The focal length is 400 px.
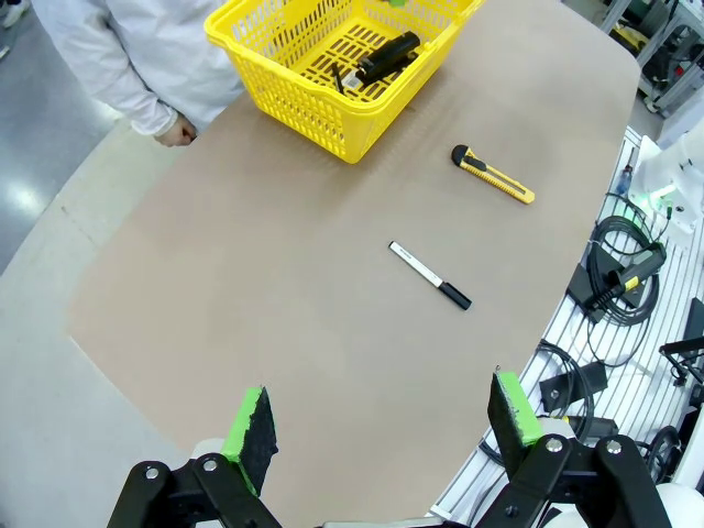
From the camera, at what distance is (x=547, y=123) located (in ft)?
2.008

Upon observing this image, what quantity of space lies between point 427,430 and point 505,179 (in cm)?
38.1

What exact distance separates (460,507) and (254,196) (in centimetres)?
60.4

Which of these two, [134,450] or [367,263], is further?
[134,450]

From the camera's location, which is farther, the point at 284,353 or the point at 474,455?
the point at 474,455

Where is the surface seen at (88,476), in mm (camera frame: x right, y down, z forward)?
(-1009, 803, 1150)

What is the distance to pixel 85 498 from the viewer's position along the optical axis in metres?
1.124

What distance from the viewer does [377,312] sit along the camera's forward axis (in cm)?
51.8

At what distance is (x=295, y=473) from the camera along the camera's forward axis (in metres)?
0.461

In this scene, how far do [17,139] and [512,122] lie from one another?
2.328 meters

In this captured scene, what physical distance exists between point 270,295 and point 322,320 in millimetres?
77

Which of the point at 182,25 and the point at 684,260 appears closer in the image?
the point at 182,25

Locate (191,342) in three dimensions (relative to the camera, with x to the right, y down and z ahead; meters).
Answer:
(-0.210, 0.098, 0.497)

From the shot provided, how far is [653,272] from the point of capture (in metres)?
0.663

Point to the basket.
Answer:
(298, 99)

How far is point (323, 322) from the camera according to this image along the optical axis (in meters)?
0.512

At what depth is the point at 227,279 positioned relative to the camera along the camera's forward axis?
0.520 meters

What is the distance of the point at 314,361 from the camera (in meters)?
0.499
